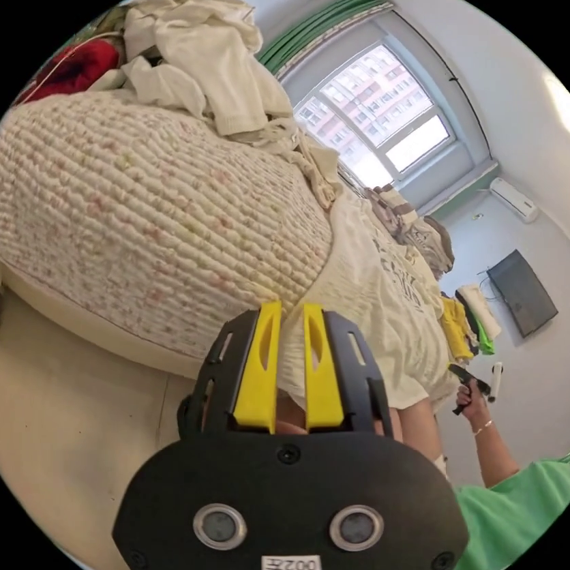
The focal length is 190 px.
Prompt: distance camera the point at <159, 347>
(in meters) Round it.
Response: 0.21 meters

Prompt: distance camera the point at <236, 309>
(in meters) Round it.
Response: 0.18 meters

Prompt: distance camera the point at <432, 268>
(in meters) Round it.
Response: 1.07 meters

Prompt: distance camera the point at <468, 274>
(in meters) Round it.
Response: 2.15 meters

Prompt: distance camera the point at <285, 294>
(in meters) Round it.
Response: 0.20 meters

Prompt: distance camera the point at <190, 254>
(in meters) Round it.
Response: 0.15 meters

